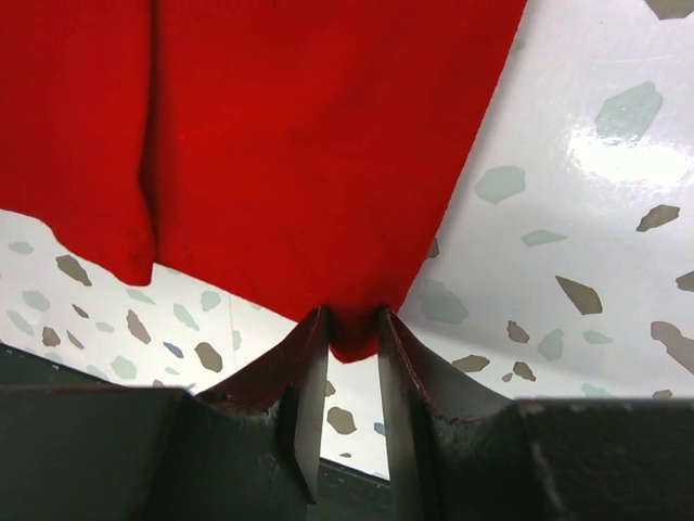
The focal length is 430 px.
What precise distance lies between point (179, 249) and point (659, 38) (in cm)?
16.1

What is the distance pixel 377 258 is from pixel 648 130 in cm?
8.1

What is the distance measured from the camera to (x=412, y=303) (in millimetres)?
153

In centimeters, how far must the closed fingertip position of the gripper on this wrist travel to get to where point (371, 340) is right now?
1.5

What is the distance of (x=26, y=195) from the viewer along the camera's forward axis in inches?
6.96

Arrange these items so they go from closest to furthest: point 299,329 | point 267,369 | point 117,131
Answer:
point 267,369 < point 299,329 < point 117,131

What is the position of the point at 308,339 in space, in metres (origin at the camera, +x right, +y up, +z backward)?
(-0.012, -0.019, -0.111)

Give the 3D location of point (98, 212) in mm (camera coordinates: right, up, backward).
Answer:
(-101, 22, -165)

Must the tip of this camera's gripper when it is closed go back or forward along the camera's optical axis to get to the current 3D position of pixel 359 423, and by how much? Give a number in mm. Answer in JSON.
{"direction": "forward", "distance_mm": 49}

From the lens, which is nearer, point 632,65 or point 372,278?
point 632,65

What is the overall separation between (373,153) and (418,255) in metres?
0.035

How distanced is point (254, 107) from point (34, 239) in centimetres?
14.6

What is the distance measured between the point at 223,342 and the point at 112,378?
0.099 metres

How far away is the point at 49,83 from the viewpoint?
146 millimetres

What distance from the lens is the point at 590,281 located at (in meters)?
0.129

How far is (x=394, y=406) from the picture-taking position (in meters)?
0.106

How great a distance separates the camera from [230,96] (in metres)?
0.130

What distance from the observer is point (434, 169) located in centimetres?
12.2

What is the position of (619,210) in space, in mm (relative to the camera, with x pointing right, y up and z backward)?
(72, 16, -116)

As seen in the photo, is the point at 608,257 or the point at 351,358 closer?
the point at 608,257

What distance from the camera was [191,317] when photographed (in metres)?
0.195

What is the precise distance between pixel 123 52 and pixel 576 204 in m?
0.142

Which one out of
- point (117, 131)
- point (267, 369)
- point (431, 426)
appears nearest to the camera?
point (431, 426)

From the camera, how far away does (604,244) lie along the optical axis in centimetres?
12.2

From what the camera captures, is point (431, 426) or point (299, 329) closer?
point (431, 426)

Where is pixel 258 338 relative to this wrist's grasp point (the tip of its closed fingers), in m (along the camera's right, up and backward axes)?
(-0.041, -0.013, -0.039)

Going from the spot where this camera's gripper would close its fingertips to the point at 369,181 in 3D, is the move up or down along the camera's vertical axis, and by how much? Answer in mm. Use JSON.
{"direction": "up", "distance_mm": 44}
